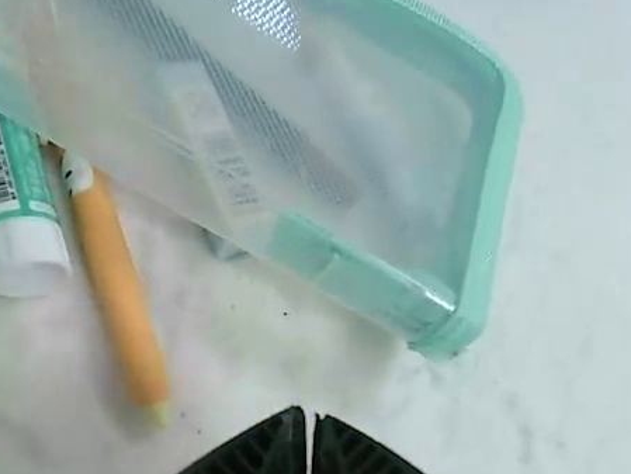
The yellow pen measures 12mm across.
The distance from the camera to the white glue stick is 152mm.
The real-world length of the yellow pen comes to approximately 65mm.
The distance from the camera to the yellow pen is 163mm.
